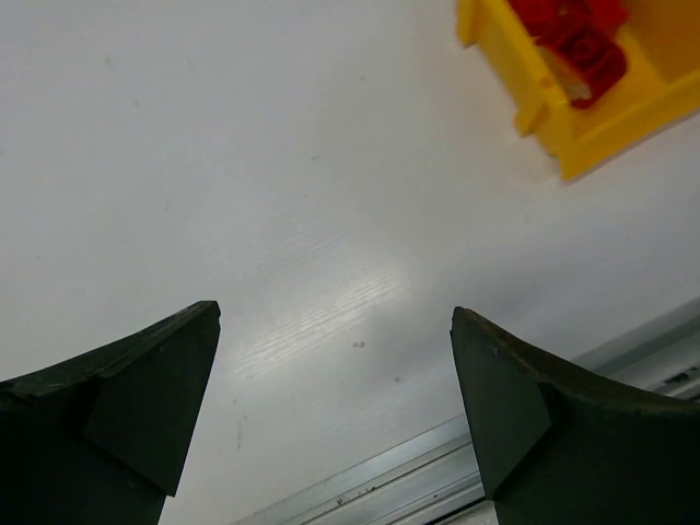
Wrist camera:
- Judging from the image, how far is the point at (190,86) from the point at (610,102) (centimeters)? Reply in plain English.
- Approximately 35.3 cm.
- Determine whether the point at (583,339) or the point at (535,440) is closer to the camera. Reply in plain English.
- The point at (535,440), I think.
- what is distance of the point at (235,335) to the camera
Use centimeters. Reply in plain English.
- 36.6 cm.
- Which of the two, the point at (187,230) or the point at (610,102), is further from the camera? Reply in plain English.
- the point at (187,230)
